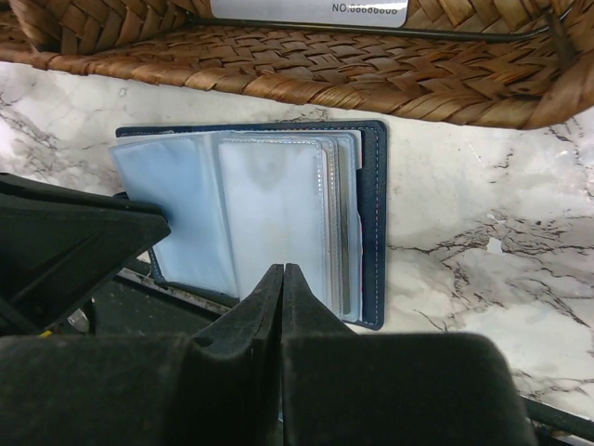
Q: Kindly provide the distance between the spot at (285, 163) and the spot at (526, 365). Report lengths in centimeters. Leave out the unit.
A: 14.2
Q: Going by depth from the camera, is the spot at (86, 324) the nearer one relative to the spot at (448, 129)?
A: No
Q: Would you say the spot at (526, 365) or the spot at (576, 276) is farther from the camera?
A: spot at (526, 365)
